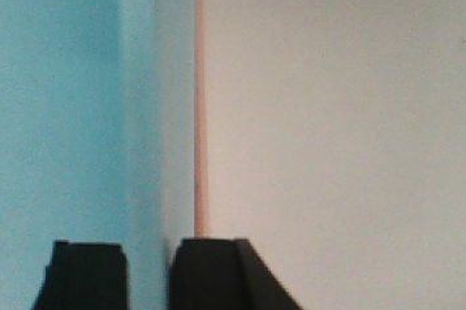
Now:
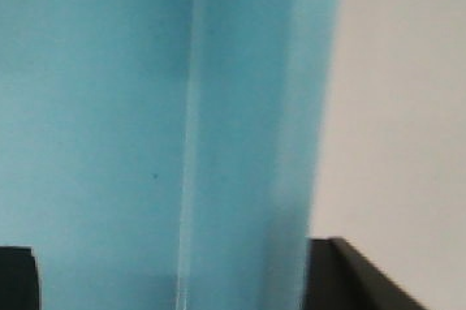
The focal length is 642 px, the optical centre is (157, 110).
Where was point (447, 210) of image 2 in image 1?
[392, 198]
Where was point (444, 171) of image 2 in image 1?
[386, 170]
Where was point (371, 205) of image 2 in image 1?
[340, 196]
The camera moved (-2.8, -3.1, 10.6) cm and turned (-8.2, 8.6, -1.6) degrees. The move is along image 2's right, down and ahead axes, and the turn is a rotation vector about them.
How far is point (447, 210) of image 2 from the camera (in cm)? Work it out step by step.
In image 1: (392, 198)
Lens distortion: small
Without the rotation = (392, 198) rotated by (8.2, -8.6, 1.6) degrees = (285, 109)
Shift in x = 285 - 447 = -162 px
Pixels from centre = 285 - 157 = 128 px
Depth = (focal length · move right - pixels from centre · move ahead) / shift = (642 · (-2.8) - 128 · 10.6) / (-162) = (-1797.6 - 1356.8) / (-162) = -3154.4 / (-162) = 19.5 cm
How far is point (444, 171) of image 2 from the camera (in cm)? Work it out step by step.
In image 1: (386, 170)
Lens distortion: small
Without the rotation = (386, 170) rotated by (8.2, -8.6, 1.6) degrees = (281, 82)
Shift in x = 281 - 444 = -163 px
Pixels from centre = 281 - 157 = 124 px
Depth = (focal length · move right - pixels from centre · move ahead) / shift = (642 · (-2.8) - 124 · 10.6) / (-163) = (-1797.6 - 1314.4) / (-163) = -3112 / (-163) = 19.1 cm
